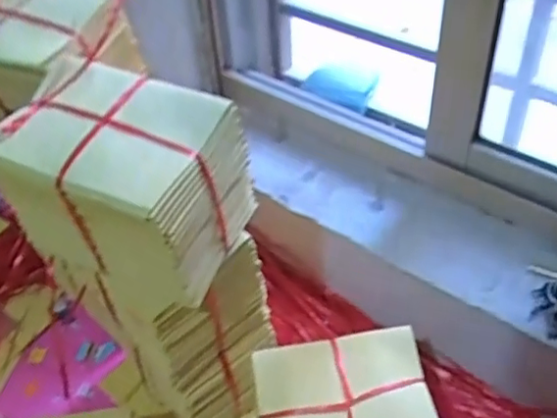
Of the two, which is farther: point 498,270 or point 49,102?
point 498,270

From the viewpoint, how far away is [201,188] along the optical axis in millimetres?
468

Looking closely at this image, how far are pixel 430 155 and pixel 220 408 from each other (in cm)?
36.9

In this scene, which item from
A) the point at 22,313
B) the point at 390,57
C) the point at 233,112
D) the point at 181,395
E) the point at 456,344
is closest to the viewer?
the point at 233,112

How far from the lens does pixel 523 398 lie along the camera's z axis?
2.189ft

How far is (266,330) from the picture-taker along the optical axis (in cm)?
64.8

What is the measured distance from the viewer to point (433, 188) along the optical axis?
739 millimetres

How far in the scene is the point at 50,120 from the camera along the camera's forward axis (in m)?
0.478

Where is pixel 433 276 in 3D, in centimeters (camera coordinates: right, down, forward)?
(16.9, 7.3, 67.5)

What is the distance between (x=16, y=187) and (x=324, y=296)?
16.85 inches

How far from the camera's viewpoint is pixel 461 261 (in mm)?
677

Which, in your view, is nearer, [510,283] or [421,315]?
[510,283]

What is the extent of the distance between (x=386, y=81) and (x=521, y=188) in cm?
43.9

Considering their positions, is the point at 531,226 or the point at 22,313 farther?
the point at 22,313

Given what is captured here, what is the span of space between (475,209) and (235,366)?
31.6 centimetres

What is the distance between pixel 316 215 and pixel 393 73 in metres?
0.361

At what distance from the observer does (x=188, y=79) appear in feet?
2.984

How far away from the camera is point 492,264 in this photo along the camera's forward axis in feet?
2.185

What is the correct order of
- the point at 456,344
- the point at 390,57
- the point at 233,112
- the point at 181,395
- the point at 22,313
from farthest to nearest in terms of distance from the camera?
the point at 390,57
the point at 22,313
the point at 456,344
the point at 181,395
the point at 233,112

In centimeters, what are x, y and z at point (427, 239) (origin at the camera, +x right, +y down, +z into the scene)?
(16.8, 3.5, 70.3)

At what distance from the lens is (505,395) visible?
0.686 m

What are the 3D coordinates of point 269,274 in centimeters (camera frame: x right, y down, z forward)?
(-1.2, 8.8, 83.9)

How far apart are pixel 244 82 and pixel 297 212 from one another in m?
0.248
